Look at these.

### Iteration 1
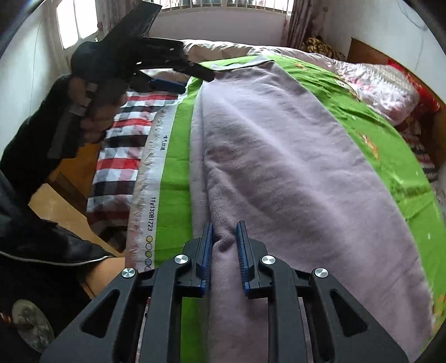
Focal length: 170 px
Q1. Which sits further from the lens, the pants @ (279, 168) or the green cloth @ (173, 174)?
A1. the green cloth

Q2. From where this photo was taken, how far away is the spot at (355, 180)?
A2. 5.7 inches


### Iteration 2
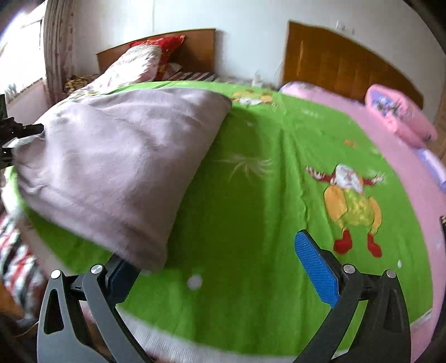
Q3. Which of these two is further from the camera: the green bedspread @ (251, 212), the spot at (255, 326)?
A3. the green bedspread @ (251, 212)

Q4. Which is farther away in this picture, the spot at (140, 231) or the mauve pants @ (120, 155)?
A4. the mauve pants @ (120, 155)

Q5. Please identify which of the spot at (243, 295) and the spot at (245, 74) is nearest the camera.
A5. the spot at (243, 295)

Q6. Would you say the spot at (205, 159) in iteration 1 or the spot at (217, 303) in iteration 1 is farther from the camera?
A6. the spot at (205, 159) in iteration 1

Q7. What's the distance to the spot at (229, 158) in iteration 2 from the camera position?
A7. 7.8 inches

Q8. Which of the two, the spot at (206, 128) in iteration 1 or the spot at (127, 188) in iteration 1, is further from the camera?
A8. the spot at (127, 188) in iteration 1

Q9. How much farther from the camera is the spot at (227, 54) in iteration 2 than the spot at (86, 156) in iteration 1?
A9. 33.8 inches

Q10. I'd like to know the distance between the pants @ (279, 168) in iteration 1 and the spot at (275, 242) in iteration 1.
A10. 2.6 inches

